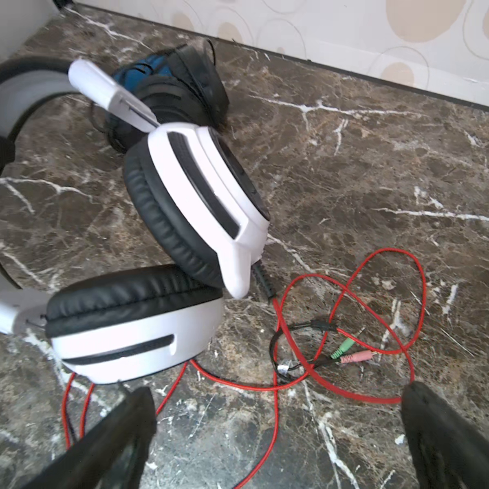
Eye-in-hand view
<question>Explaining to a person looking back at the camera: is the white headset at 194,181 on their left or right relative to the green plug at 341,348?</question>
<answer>right</answer>
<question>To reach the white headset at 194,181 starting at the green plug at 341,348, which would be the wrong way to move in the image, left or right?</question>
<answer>right</answer>
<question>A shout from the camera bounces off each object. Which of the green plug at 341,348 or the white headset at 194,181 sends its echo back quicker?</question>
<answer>the white headset</answer>
